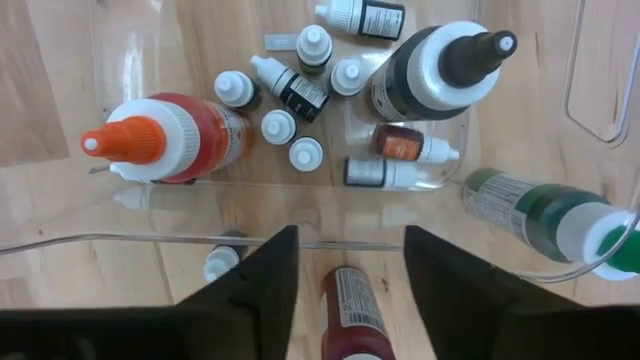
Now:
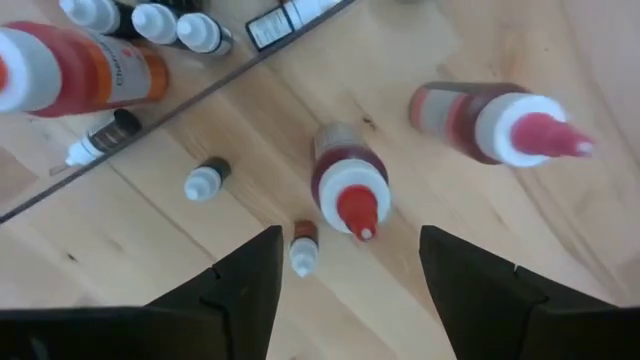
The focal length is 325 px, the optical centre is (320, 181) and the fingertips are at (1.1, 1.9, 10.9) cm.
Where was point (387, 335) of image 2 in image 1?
out of view
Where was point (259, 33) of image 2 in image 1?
[354, 173]
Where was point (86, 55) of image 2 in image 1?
[218, 131]
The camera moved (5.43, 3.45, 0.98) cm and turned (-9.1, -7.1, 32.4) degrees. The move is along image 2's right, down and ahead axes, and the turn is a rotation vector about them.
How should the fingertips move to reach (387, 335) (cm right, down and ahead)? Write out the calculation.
Same point in image 1: out of view, so can't triangulate
Depth by eye ~ 26.8 cm
Right of the camera = (x - centre x) * depth / focal length = (387 - 320) * 26.8 / 325 = 5.5 cm
Down from the camera = (y - centre y) * depth / focal length = (335 - 181) * 26.8 / 325 = 12.7 cm
Offset = (right, down, depth) - fingertips = (5.5, 12.7, 26.8) - (1.1, 1.9, 10.9) = (4.4, 10.8, 15.9) cm
Between the fingers? no
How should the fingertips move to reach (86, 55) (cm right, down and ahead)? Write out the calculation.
Same point in image 1: (218, 131)
Lens distortion: small
With the camera's turn undone = (218, 131) rotated by (9.1, 7.1, -32.4) degrees = (232, 134)
Parallax in x = 232 - 86 = 146 px
Pixels from centre = 232 - 320 = -88 px
Depth = (focal length * move right - pixels from centre * move ahead) / parallax = (325 * 5.43 - (-88) * 0.98) / 146 = (1764.75 - (-86.24)) / 146 = 1850.99 / 146 = 12.7 cm
Right of the camera ~ -9.3 cm
Down from the camera ~ -5.0 cm
Offset = (right, down, depth) - fingertips = (-9.3, -5.0, 12.7) - (1.1, 1.9, 10.9) = (-10.4, -6.9, 1.8) cm
Between the fingers? no
